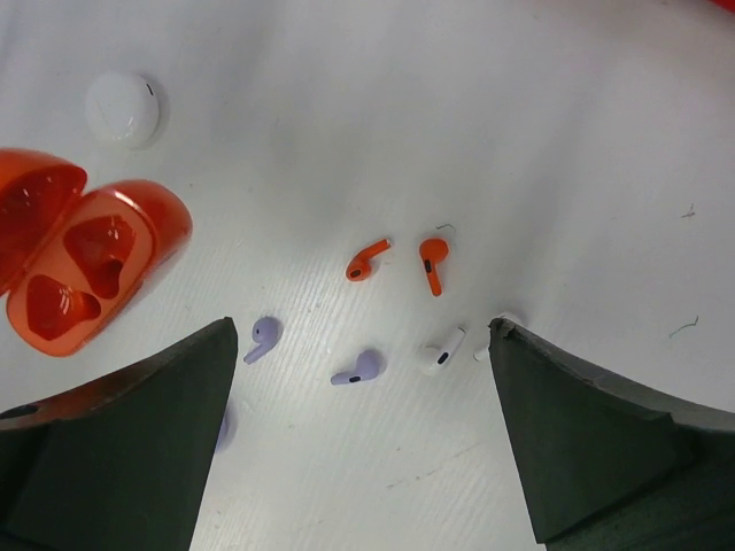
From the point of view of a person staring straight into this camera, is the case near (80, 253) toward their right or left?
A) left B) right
B
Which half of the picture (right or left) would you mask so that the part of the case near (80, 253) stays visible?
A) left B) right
B
